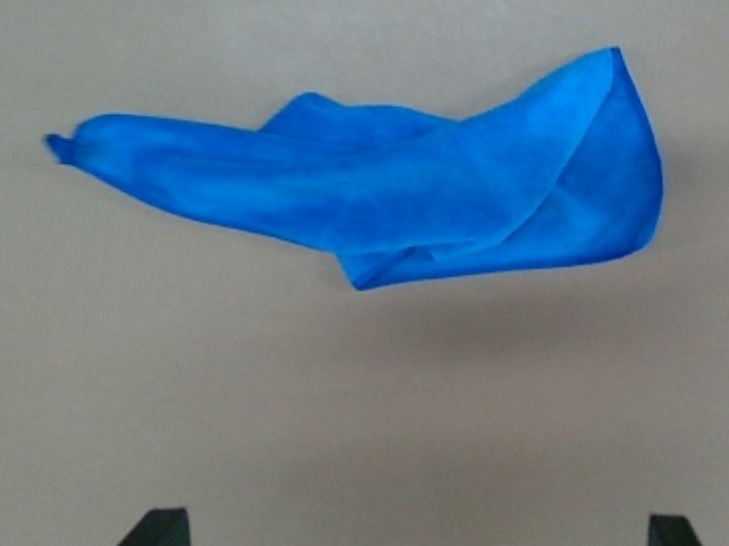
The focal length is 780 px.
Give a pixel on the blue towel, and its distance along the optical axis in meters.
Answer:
(400, 181), 0.429 meters

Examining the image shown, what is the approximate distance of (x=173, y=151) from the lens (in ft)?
1.51

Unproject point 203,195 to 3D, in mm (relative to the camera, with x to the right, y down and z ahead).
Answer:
(-90, -44, 457)

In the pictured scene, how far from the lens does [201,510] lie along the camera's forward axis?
539mm

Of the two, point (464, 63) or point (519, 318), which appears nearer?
point (464, 63)

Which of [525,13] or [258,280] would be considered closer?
[525,13]

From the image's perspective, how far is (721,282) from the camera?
0.45 m

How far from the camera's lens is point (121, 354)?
51.6cm

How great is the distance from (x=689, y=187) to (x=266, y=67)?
259 mm

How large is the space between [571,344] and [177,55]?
11.44 inches

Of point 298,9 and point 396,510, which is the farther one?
point 396,510

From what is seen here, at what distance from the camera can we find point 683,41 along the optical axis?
418mm

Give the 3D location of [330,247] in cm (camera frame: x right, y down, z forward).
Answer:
(-1.8, -1.5, 45.7)

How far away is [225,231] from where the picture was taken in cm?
48.7

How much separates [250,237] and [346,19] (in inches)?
5.62

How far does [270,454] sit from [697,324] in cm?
28.6

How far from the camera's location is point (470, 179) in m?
0.42

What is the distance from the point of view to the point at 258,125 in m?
0.47
